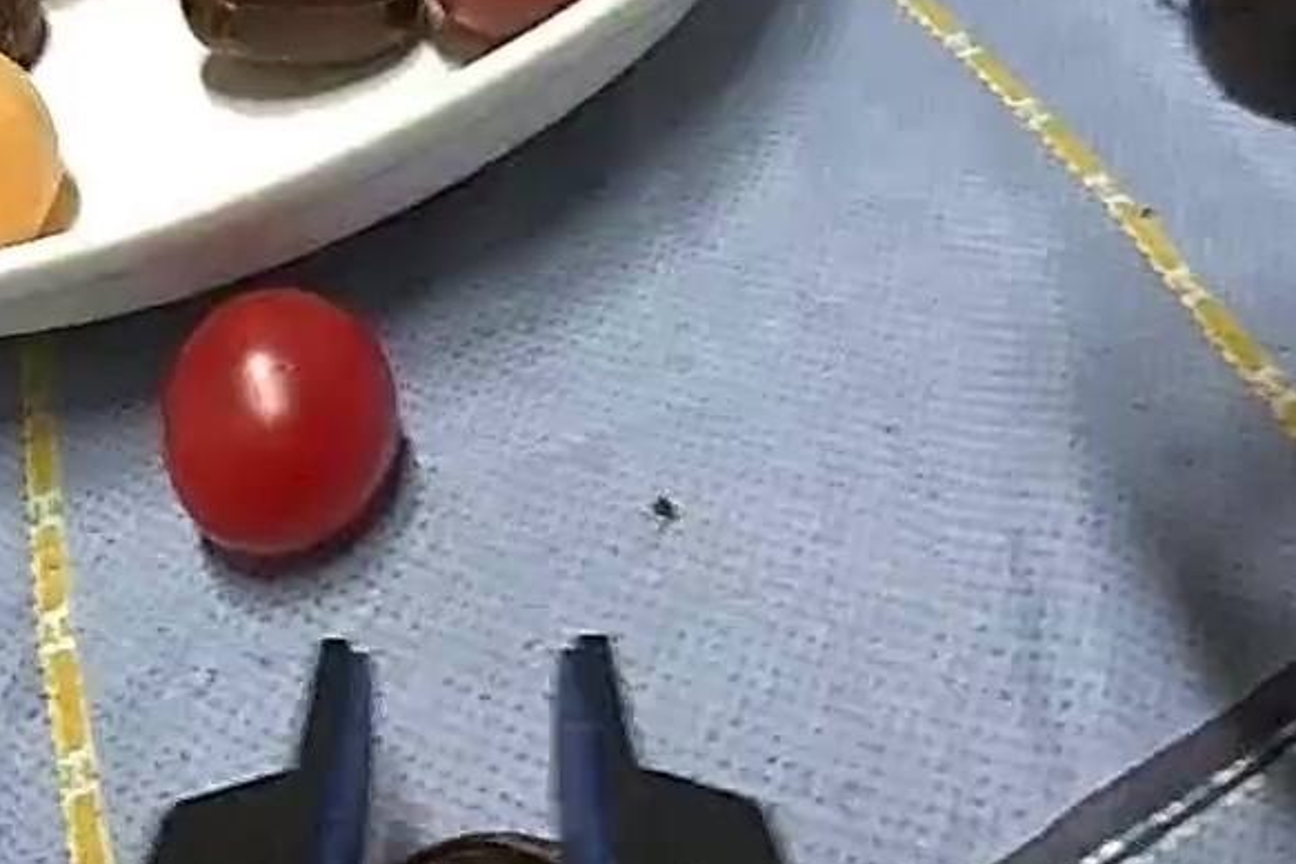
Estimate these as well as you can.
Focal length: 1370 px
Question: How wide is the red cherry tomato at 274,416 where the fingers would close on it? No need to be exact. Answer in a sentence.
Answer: That'd be about 3 centimeters.

